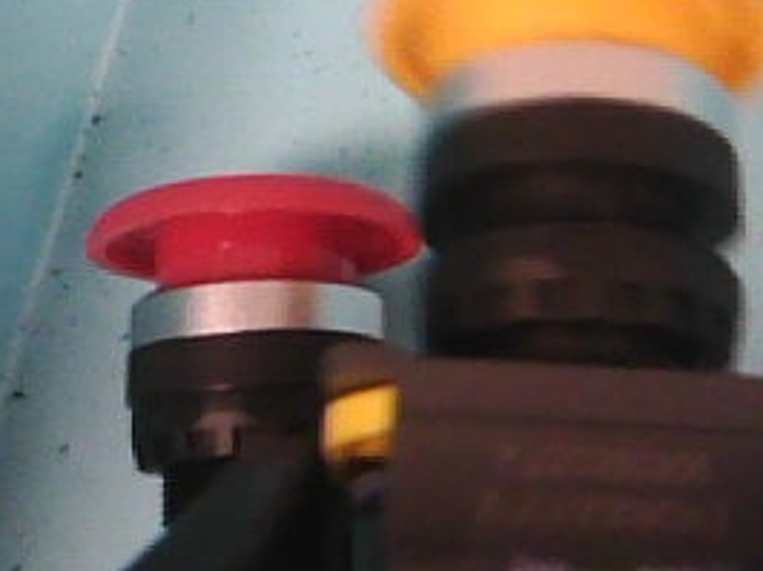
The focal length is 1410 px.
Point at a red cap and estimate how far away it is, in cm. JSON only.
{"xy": [233, 228], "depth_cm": 15.9}
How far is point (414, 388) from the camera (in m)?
0.104
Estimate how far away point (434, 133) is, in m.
0.123
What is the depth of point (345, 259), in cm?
16.4
